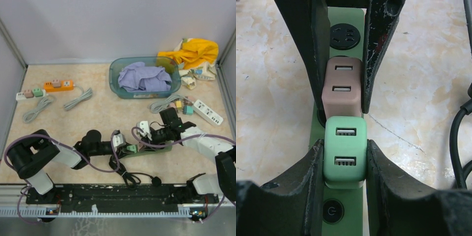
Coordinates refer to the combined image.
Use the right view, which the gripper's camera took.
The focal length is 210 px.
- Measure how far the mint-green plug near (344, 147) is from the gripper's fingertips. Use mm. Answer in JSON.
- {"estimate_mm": 25}
